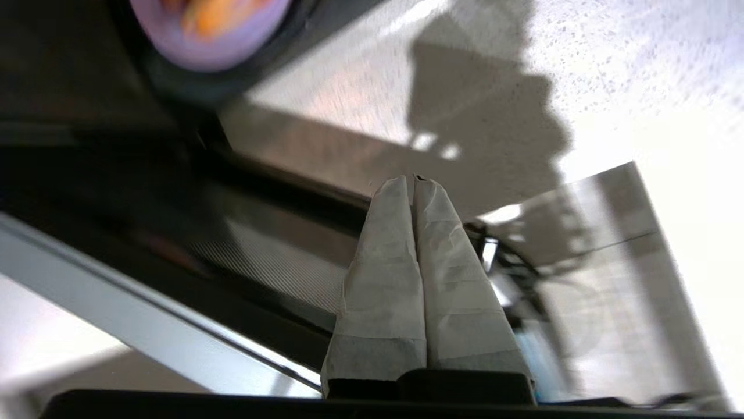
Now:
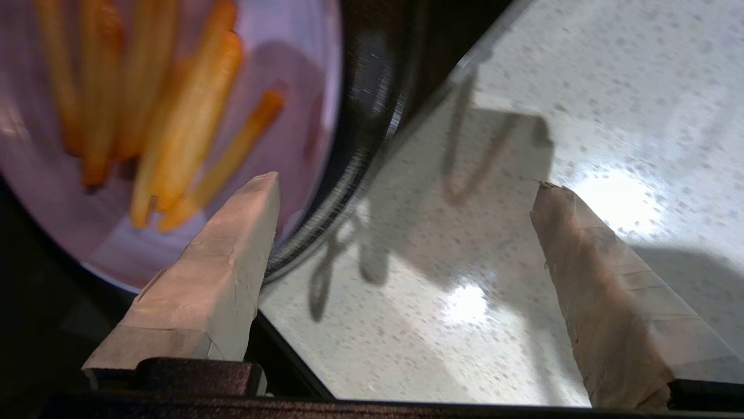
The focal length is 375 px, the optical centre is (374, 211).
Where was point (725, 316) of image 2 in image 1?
[431, 170]
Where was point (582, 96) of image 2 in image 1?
[404, 51]
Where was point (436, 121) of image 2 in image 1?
[343, 42]
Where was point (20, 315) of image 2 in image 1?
[98, 60]
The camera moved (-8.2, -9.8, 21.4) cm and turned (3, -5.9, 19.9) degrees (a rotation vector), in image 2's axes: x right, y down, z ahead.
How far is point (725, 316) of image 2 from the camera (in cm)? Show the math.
Same point in image 1: (431, 170)
Lens distortion: small
Without the rotation = (431, 170) rotated by (-3, 5.9, -19.9) degrees = (456, 165)
Parallax in x = 456 - 725 = -269 px
Pixels from centre = 456 - 374 = 82 px
Depth = (focal length × move right - pixels from centre × move ahead) / parallax = (375 × (-8.2) - 82 × 21.4) / (-269) = (-3075 - 1754.8) / (-269) = -4829.8 / (-269) = 18.0 cm
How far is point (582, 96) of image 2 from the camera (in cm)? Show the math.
Same point in image 1: (404, 51)
Lens distortion: small
Without the rotation = (404, 51) rotated by (-3, 5.9, -19.9) degrees = (389, 65)
Parallax in x = 389 - 582 = -193 px
Pixels from centre = 389 - 374 = 15 px
Depth = (focal length × move right - pixels from centre × move ahead) / parallax = (375 × (-8.2) - 15 × 21.4) / (-193) = (-3075 - 321) / (-193) = -3396 / (-193) = 17.6 cm
